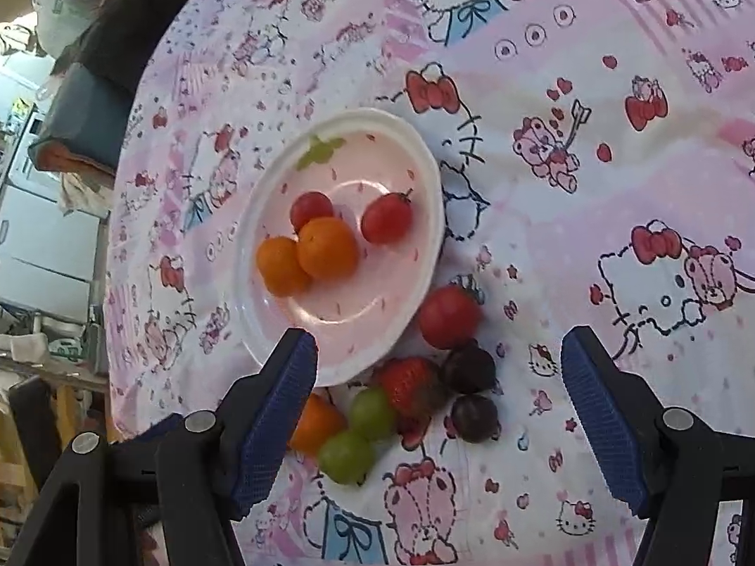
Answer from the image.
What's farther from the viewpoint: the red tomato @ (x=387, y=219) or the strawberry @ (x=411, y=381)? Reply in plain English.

Seen from the camera, of the red tomato @ (x=387, y=219) and the strawberry @ (x=411, y=381) the further one is the red tomato.

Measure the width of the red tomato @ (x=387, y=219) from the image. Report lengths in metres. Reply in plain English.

The estimated width of the red tomato @ (x=387, y=219) is 0.033 metres.

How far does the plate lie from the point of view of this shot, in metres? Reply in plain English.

The depth of the plate is 0.318 metres.

